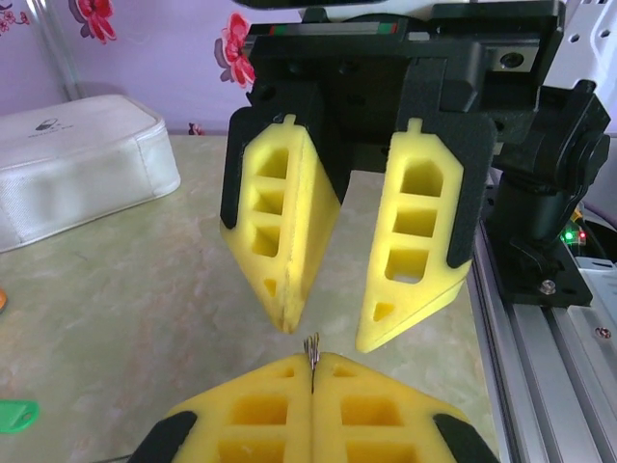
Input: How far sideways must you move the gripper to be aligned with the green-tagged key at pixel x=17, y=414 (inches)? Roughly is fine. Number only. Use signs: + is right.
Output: -8
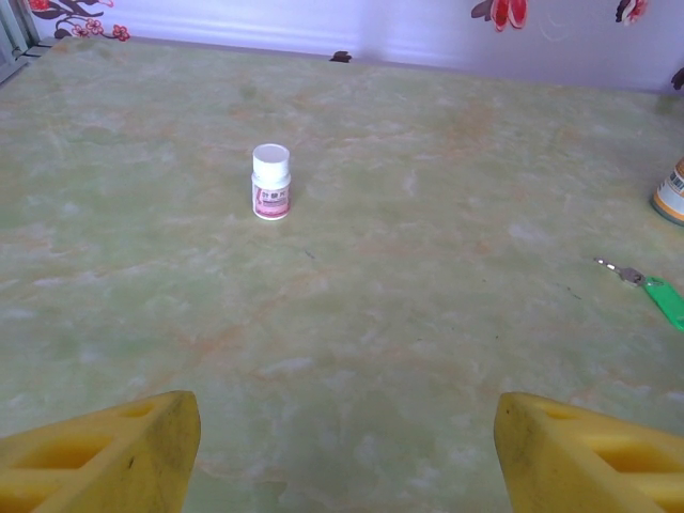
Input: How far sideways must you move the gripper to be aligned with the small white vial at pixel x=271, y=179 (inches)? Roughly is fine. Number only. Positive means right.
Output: -2
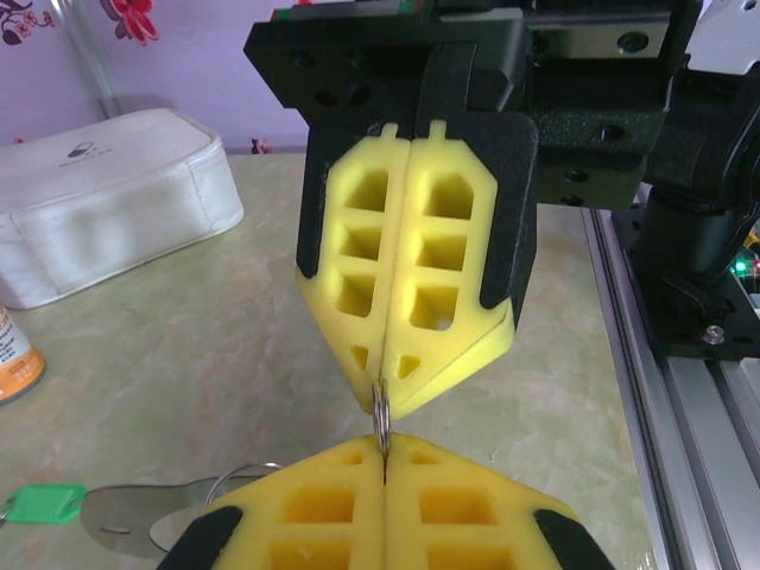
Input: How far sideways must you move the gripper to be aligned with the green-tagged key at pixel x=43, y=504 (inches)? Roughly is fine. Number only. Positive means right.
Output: -8
